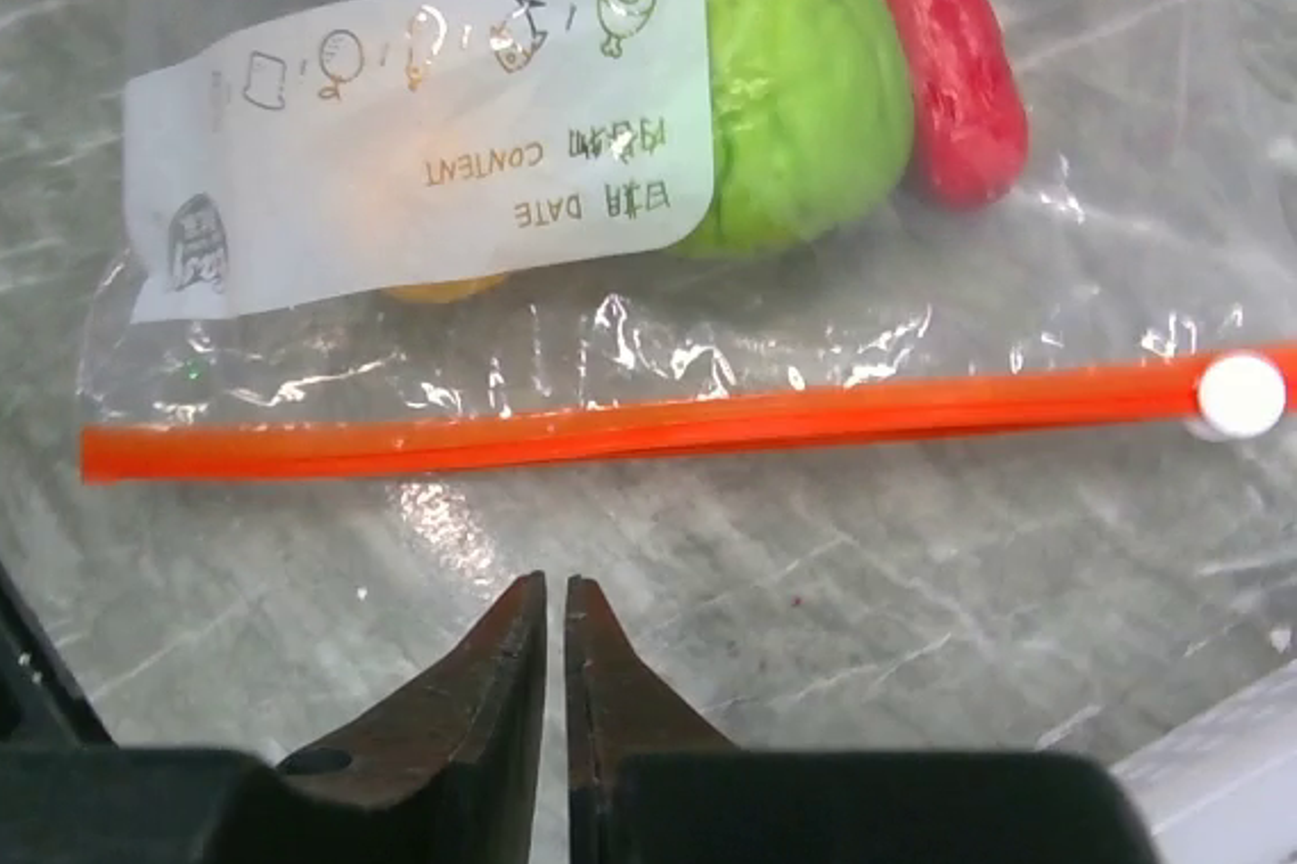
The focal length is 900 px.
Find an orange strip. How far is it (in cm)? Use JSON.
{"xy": [1111, 393], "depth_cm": 17.0}
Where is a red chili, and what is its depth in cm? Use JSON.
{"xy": [969, 153], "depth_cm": 18.8}
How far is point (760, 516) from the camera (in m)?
0.218
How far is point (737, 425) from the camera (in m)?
0.179
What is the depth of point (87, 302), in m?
0.243
